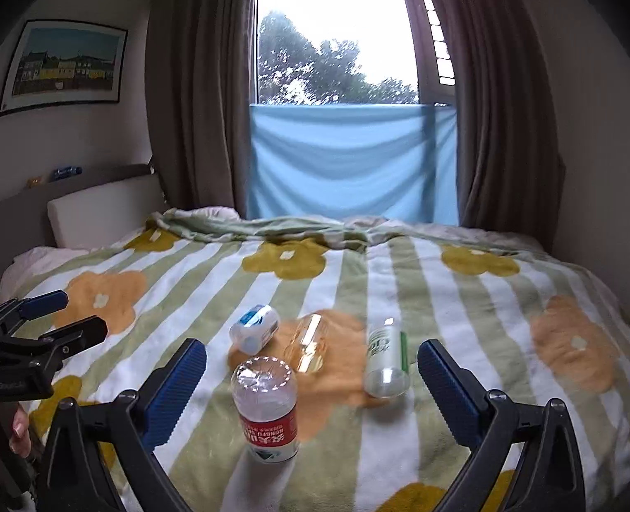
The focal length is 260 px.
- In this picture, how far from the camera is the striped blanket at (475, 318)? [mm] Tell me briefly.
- From where the picture was taken, the striped blanket at (475, 318) is about 427mm away.
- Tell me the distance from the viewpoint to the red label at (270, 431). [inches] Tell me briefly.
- The red label at (270, 431) appears at a camera distance of 8in.
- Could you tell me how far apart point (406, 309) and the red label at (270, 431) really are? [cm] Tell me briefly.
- Taking depth into account, point (406, 309) and the red label at (270, 431) are 38cm apart.
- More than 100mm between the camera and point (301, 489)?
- yes
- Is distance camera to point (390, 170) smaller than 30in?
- no
